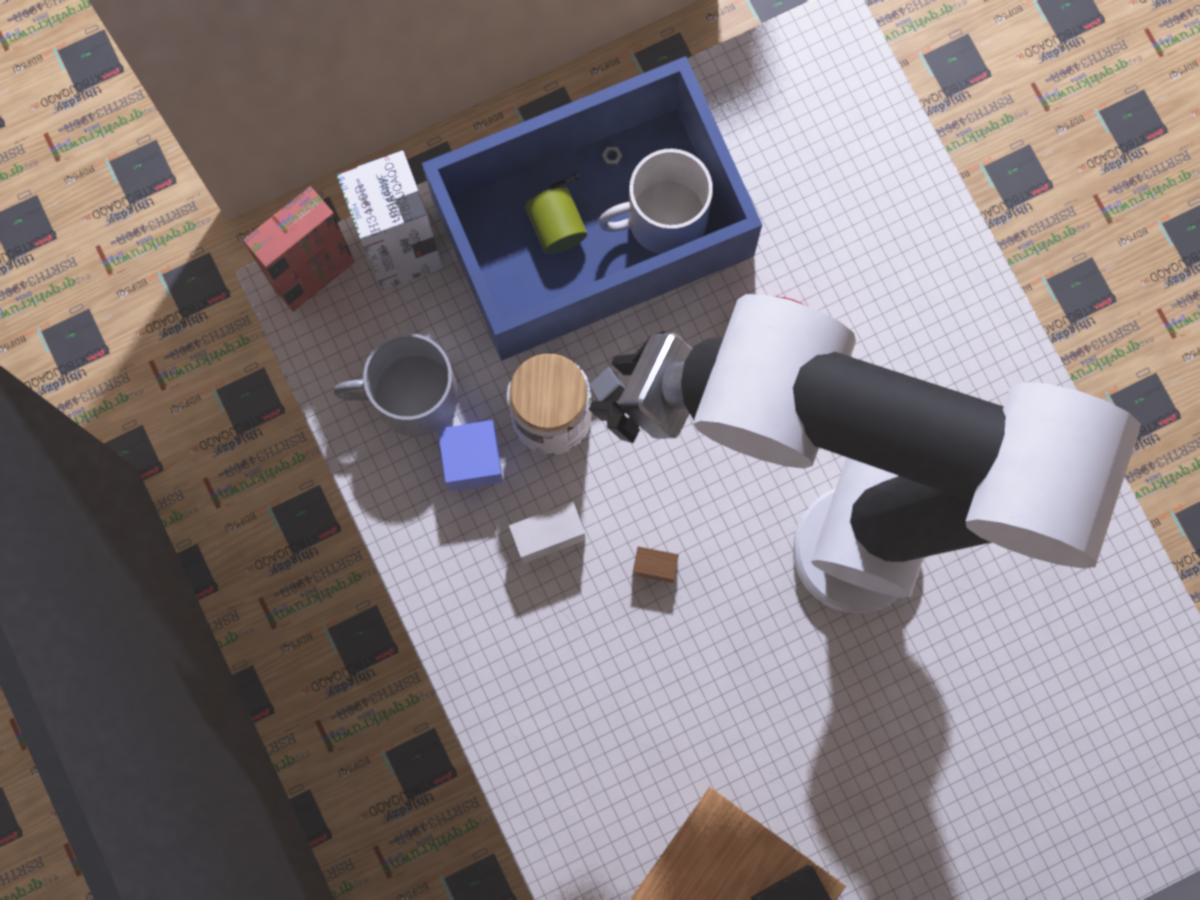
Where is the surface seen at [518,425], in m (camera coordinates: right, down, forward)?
(-0.084, -0.025, 2.097)

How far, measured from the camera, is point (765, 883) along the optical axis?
1.926m

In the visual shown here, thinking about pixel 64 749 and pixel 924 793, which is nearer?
pixel 64 749

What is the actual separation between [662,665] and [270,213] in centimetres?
108.6

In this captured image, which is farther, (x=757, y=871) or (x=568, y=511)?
(x=568, y=511)

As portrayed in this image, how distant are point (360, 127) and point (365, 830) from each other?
0.960 metres

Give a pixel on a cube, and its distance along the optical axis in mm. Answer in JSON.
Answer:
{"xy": [470, 455], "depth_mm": 2134}

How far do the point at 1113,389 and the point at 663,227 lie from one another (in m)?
0.991

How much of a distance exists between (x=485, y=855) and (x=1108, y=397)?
1.071m

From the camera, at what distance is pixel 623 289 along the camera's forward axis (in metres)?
2.132

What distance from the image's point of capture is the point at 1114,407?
151.0cm

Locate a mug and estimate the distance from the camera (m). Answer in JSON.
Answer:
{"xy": [665, 201], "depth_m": 2.236}

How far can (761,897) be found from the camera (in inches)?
73.53

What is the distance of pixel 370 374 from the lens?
7.027 ft

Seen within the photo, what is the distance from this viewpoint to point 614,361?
181.8 cm

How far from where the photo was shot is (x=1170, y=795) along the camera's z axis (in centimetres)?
212.5

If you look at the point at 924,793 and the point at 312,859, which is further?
the point at 312,859

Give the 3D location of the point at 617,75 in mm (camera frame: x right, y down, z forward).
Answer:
(25, -541, 2944)

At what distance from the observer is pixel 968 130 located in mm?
2927
